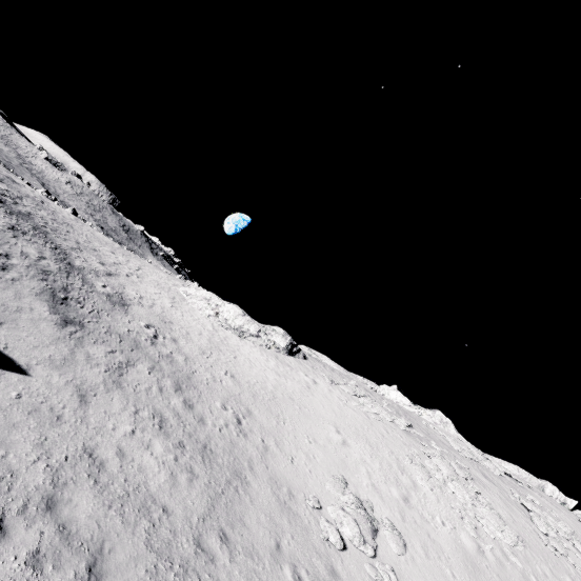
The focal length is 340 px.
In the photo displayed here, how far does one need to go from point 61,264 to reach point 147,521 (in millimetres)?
17436

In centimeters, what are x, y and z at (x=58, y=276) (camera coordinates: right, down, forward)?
(-1280, -68, 1881)

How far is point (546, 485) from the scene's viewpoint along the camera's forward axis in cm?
4120

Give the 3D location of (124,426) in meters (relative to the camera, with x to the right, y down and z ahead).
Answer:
(-5.78, 4.82, 11.64)

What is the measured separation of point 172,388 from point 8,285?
26.5 ft

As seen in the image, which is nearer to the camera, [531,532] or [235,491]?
[235,491]

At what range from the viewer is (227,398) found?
754 inches

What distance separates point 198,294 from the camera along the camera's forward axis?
3696 centimetres

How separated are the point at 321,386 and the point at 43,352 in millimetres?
22610

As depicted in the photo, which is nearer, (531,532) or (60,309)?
(60,309)

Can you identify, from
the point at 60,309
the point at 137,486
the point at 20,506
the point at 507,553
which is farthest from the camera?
the point at 507,553

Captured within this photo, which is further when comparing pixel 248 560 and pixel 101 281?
pixel 101 281

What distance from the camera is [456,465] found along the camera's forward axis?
26.3 metres

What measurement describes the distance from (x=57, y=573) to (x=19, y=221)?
23123 millimetres

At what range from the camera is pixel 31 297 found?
48.6ft

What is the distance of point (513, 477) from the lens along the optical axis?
33.3 meters

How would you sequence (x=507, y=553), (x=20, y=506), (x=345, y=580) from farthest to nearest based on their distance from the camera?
(x=507, y=553)
(x=345, y=580)
(x=20, y=506)

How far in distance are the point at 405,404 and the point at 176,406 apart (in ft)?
117

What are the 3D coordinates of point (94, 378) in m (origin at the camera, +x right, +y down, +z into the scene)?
(-7.52, 3.44, 12.89)

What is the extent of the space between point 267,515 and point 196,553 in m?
3.98

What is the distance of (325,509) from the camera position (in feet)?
48.4

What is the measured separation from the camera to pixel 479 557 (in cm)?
1755

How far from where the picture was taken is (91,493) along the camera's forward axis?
8454 millimetres
